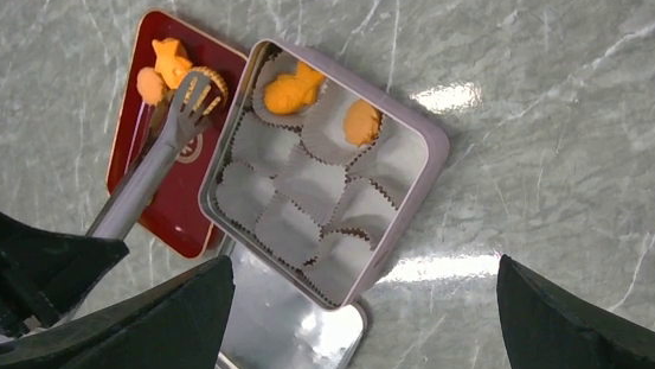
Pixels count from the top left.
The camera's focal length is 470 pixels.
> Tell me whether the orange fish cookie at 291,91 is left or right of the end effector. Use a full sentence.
From the hand's current position, the orange fish cookie at 291,91 is to the left.
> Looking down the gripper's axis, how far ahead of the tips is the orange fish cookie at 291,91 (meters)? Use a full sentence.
The forward distance from the fingertips along the gripper's pointing direction to the orange fish cookie at 291,91 is 0.271 meters.
